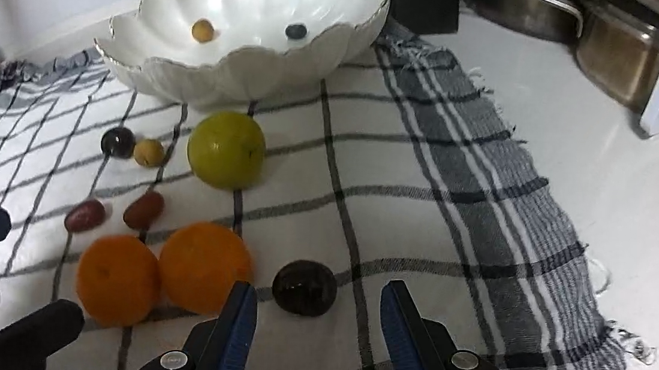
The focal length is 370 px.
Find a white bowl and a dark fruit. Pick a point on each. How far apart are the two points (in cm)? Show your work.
White bowl: at (253, 61), depth ≈ 22.2 cm
Dark fruit: at (304, 287), depth ≈ 15.9 cm
Offset across the image ≈ 13.0 cm
Depth offset = 22.2 − 15.9 = 6.3 cm
Total distance = √(offset across the image² + depth offset²) = √(13.0² + 6.3²) = 14.4 cm
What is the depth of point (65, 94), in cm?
36.0
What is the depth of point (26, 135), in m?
0.31
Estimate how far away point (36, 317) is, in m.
0.09
